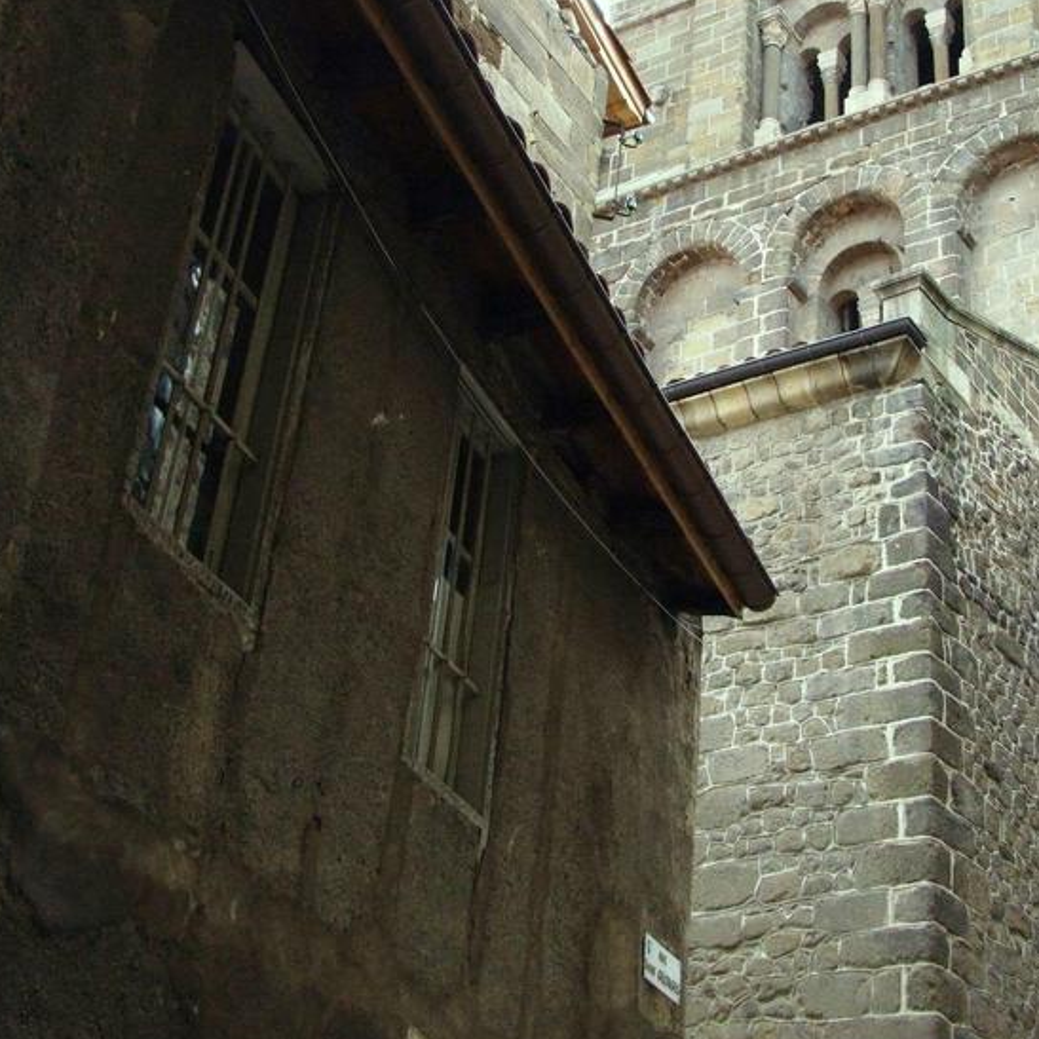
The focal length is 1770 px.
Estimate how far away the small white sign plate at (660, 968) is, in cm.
683.6
